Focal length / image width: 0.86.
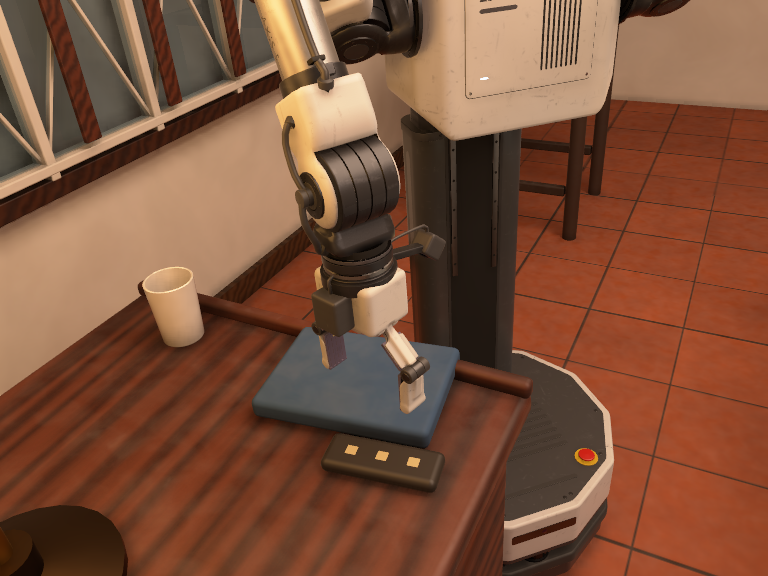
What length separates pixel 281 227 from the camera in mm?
2656

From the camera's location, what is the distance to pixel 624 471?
5.530ft

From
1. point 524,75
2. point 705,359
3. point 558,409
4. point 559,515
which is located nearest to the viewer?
point 524,75

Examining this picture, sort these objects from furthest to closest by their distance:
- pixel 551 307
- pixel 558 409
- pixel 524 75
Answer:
pixel 551 307
pixel 558 409
pixel 524 75

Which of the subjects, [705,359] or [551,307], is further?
[551,307]

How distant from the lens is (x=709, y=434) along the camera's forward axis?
1769mm

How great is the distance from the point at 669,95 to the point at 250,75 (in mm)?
2816

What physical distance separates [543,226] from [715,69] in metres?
1.840

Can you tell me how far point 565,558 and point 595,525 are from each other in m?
0.110

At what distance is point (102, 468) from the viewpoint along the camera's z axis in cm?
75.3

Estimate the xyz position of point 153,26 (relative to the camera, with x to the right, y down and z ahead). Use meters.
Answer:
(-0.611, -0.693, 1.770)

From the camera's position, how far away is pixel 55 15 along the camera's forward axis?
4.979ft

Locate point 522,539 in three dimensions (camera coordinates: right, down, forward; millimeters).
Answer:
(270, 490, 1300)

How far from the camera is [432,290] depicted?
1.360 metres

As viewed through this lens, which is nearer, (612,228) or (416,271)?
(416,271)

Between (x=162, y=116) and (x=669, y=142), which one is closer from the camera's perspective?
(x=162, y=116)

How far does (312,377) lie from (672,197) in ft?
8.457

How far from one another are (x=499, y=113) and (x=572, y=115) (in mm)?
125

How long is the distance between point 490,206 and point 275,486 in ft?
2.495

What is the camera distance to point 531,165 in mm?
3357

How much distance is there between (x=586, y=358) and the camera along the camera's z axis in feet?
6.780

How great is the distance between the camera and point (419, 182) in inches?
48.77

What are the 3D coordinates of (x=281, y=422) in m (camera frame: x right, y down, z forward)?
(-0.122, 0.160, 0.795)
